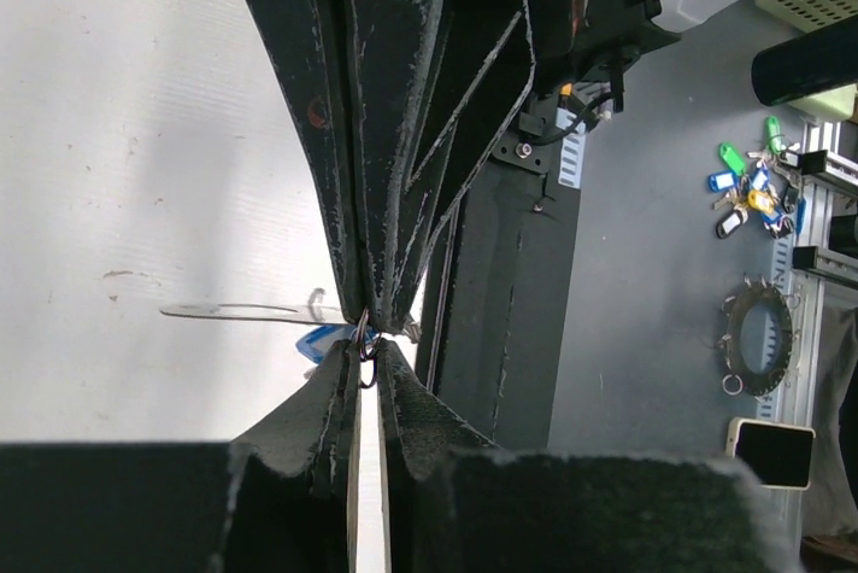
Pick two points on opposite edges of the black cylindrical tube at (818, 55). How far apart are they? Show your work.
True span ≈ 6.7 cm
Endpoints: (811, 32), (829, 88)
Span in pixels = sqrt((829 - 811)^2 + (88 - 32)^2) = 59 px
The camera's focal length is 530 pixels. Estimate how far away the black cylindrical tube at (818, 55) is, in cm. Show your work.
Distance = focal length * true span / span in pixels = 530 * 6.7 / 59 = 60.2 cm
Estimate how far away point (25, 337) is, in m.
0.324
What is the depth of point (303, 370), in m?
0.398
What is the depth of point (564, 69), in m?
0.437
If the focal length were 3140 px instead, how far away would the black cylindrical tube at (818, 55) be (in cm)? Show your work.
Distance = focal length * true span / span in pixels = 3140 * 6.7 / 59 = 356.6 cm
